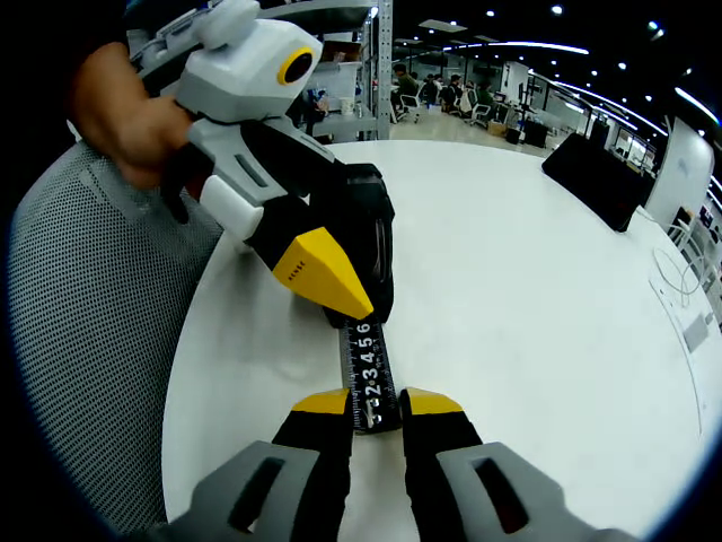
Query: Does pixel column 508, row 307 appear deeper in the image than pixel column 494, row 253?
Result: no
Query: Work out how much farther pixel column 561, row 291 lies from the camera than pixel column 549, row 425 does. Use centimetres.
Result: 7.1 cm
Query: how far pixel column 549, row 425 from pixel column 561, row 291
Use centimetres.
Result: 12.4 cm
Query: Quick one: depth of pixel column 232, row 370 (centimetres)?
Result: 13.0 cm
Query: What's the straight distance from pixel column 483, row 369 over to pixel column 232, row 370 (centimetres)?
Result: 16.1 cm
